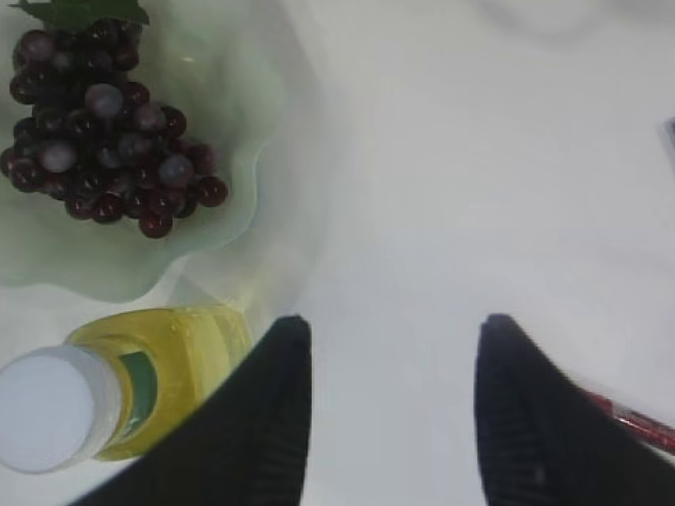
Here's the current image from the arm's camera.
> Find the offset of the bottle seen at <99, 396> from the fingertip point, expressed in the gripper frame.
Left 9.6 cm, down 7.6 cm, forward 8.7 cm
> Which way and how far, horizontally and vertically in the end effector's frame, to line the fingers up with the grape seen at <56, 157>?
Left 17.6 cm, down 4.6 cm
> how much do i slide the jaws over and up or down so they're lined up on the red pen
Right 16.5 cm, down 21.5 cm
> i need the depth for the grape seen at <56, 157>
About 36.6 cm
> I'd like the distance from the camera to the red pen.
About 40.8 cm
